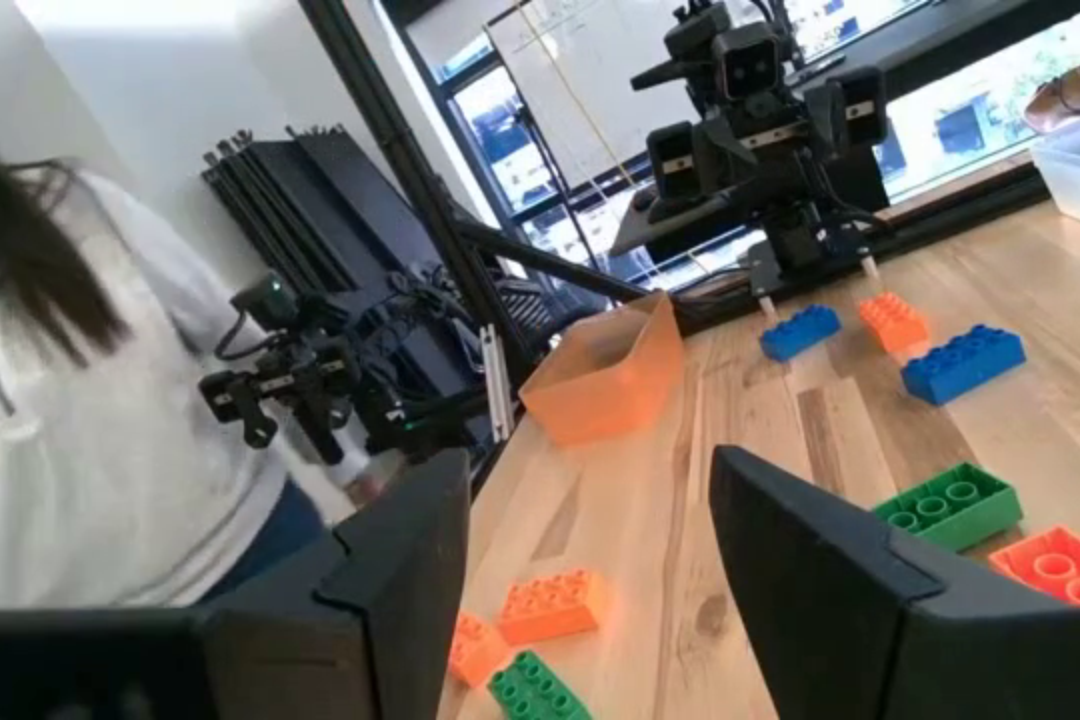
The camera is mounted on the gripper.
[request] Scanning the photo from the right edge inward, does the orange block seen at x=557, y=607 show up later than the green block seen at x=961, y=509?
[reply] Yes
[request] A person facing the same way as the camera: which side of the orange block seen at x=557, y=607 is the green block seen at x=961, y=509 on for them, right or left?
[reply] Right
